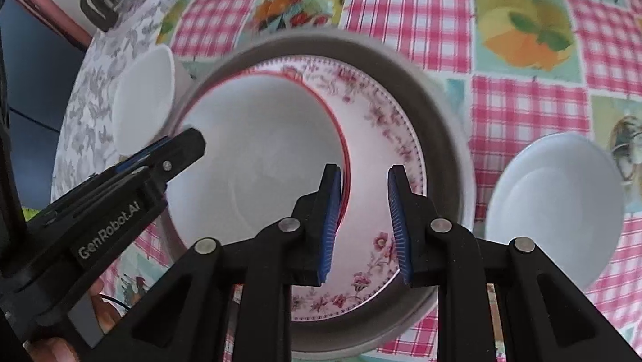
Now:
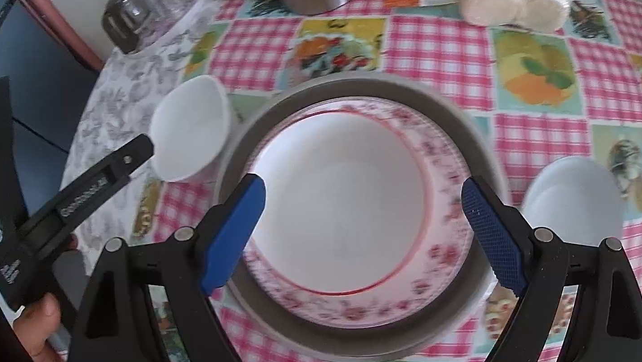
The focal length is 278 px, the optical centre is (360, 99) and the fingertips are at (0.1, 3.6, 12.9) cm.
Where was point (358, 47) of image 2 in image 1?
[319, 4]
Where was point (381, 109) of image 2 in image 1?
[324, 70]
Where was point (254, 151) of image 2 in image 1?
[181, 117]
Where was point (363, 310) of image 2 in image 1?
[298, 301]
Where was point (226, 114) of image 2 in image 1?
[173, 82]
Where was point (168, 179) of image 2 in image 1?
[127, 153]
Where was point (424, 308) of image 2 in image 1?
[364, 306]
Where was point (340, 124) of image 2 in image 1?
[263, 87]
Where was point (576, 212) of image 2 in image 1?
[565, 200]
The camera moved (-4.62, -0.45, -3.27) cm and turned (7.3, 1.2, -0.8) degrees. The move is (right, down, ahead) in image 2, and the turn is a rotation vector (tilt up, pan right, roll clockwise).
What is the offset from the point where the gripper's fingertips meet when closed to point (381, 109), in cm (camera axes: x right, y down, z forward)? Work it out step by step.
Same point in image 1: (324, 70)
Lens distortion: small
Without the rotation = (324, 70) rotated by (-7.3, -1.2, 0.8) degrees = (318, 105)
Parallax in x = 318 - 381 = -63 px
Pixels from centre = 318 - 360 = -42 px
Depth = (focal length * move right - pixels from centre * move ahead) / parallax = (278 * (-4.62) - (-42) * (-3.27)) / (-63) = (-1284.36 - 137.34) / (-63) = -1421.7 / (-63) = 22.6 cm
Right of the camera = (x - centre x) * depth / focal length = (381 - 360) * 22.6 / 278 = 1.7 cm
Down from the camera = (y - centre y) * depth / focal length = (109 - 99) * 22.6 / 278 = 0.8 cm
From the fingertips = (right, down, depth) - fingertips = (1.7, 0.8, 22.6) - (0.1, 3.6, 12.9) = (1.6, -2.8, 9.7) cm
Would closing now pinch that exact spot? no
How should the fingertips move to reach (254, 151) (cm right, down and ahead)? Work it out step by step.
Same point in image 1: (181, 117)
Lens distortion: too large to triangulate
Depth: about 21.9 cm
Right of the camera: about -9.0 cm
Down from the camera: about 4.4 cm
From the fingertips = (right, down, depth) - fingertips = (-9.0, 4.4, 21.9) - (0.1, 3.6, 12.9) = (-9.1, 0.8, 9.0) cm
Would closing now pinch that exact spot? no
